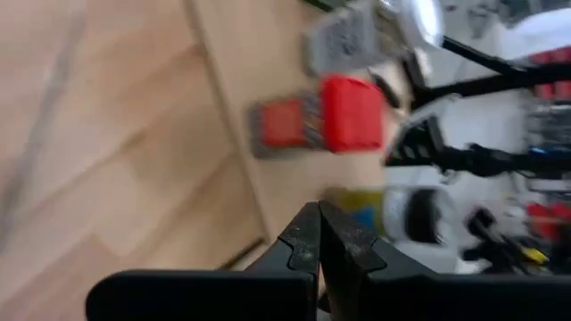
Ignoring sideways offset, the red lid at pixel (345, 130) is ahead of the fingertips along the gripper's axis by 21cm.
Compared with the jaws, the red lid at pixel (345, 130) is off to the right.
